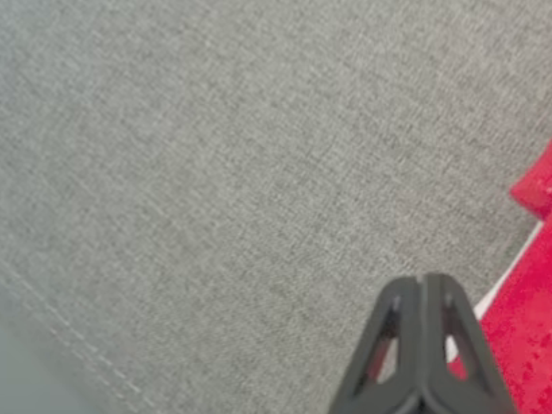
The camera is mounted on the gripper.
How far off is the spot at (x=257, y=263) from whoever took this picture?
180 millimetres
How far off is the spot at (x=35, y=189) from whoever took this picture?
212 millimetres
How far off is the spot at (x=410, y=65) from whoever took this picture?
179 millimetres
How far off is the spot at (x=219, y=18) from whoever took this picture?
206 millimetres
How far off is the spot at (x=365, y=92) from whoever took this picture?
182 millimetres
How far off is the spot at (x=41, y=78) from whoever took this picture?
222 millimetres
